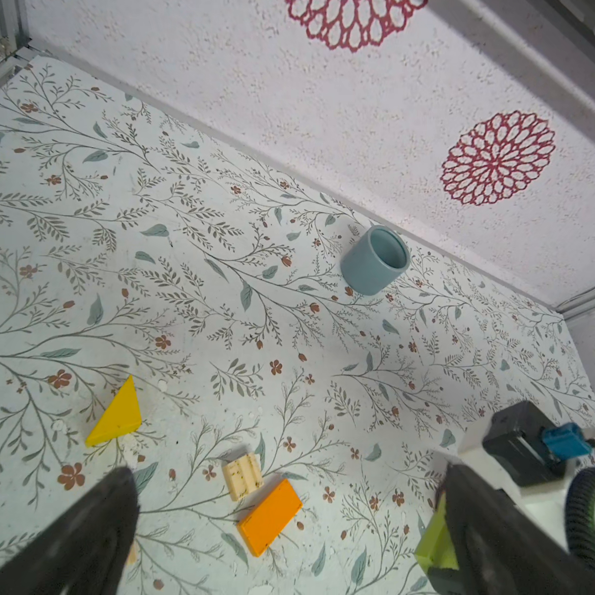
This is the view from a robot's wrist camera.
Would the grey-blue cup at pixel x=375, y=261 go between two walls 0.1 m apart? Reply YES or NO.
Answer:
YES.
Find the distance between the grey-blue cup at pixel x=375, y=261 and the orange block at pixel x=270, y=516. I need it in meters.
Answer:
About 0.308 m.
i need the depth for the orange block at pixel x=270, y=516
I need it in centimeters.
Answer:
About 30.4 cm.
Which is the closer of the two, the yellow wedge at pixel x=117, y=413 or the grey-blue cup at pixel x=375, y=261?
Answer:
The yellow wedge.
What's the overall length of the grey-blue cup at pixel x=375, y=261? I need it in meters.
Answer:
About 0.103 m.
